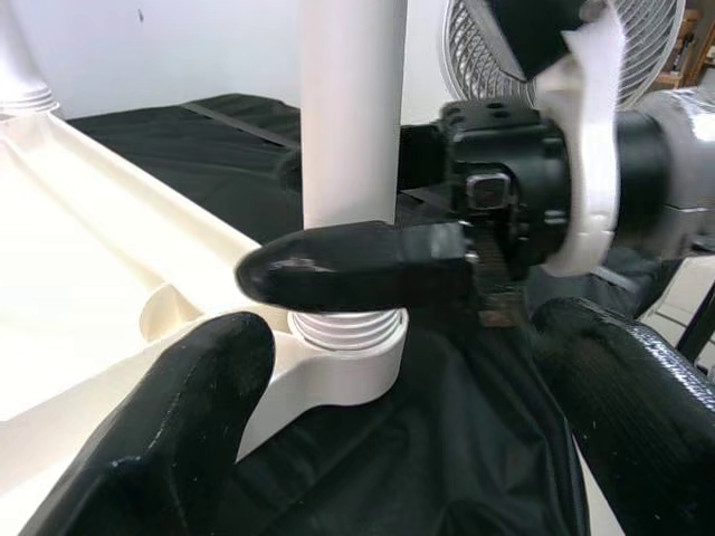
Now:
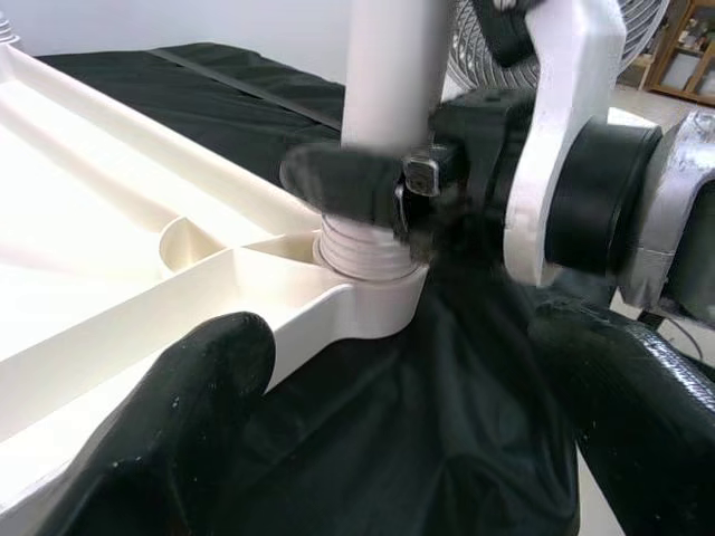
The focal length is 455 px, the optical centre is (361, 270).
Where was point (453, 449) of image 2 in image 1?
[456, 494]
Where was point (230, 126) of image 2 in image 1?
[252, 175]
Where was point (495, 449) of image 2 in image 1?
[499, 494]
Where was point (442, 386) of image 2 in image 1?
[448, 430]
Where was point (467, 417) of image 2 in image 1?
[472, 461]
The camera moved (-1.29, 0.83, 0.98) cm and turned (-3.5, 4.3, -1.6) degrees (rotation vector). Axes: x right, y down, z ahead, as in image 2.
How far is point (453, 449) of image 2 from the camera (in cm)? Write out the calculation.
In image 1: (456, 494)
Lens distortion: small
Corrected for the turn = (456, 494) rotated by (3.5, -4.3, 1.6) degrees = (413, 460)
Disparity in x = 413 - 453 = -40 px
Pixels from centre = 413 - 361 = 52 px
Depth = (focal length · move right - pixels from centre · move ahead) / disparity = (455 · (-1.29) - 52 · 0.98) / (-40) = (-586.95 - 50.96) / (-40) = -637.91 / (-40) = 15.9 cm
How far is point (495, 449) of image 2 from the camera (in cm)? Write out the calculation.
In image 1: (499, 494)
Lens distortion: small
Corrected for the turn = (499, 494) rotated by (3.5, -4.3, 1.6) degrees = (454, 460)
Disparity in x = 454 - 495 = -41 px
Pixels from centre = 454 - 361 = 93 px
Depth = (focal length · move right - pixels from centre · move ahead) / disparity = (455 · (-1.29) - 93 · 0.98) / (-41) = (-586.95 - 91.14) / (-41) = -678.09 / (-41) = 16.5 cm
